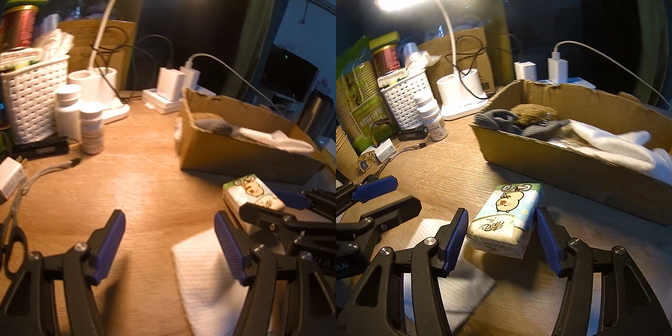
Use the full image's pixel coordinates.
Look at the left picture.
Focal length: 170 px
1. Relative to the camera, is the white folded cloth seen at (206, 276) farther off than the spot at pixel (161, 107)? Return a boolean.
false
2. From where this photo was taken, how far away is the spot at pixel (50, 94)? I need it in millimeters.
176 mm
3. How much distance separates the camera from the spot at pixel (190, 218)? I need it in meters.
0.174 m
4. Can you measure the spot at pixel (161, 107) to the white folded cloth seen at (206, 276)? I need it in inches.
11.2 in
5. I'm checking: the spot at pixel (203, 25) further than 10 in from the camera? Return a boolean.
true
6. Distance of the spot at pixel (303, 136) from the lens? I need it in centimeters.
27.1 cm
